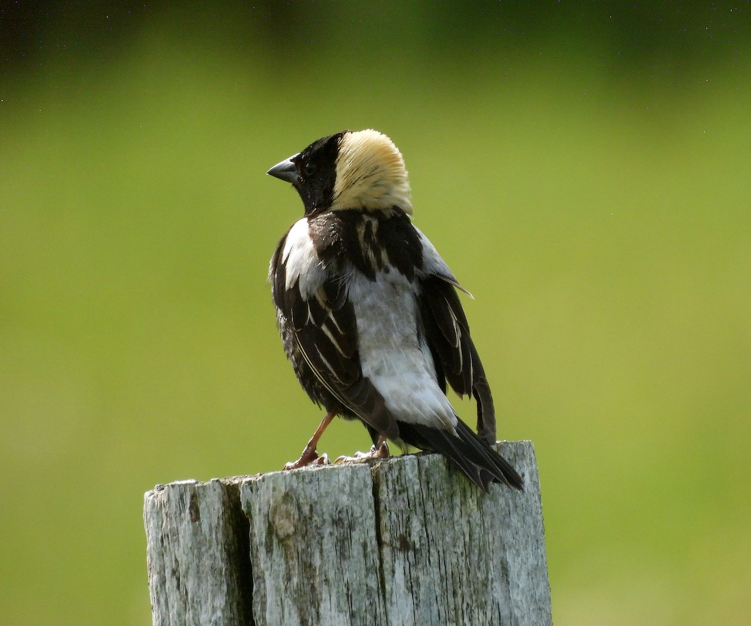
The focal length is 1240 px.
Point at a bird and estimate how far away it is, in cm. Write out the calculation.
Location: (378, 309)
Endpoints: (311, 144), (483, 489)
Span in the image = √((483 - 311)² + (489 - 144)²) = 385 px
Physical span ≈ 14.3 cm
Distance from the camera = focal length × physical span / span in the image = 1240 × 14.3 / 385 = 46.1 cm
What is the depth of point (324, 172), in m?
0.547
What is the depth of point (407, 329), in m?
0.447
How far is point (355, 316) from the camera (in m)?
0.451
